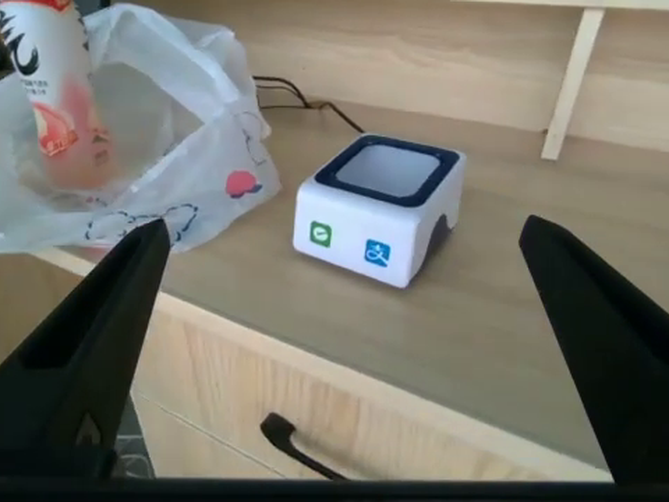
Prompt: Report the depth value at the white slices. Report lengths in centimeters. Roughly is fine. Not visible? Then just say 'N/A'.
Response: N/A

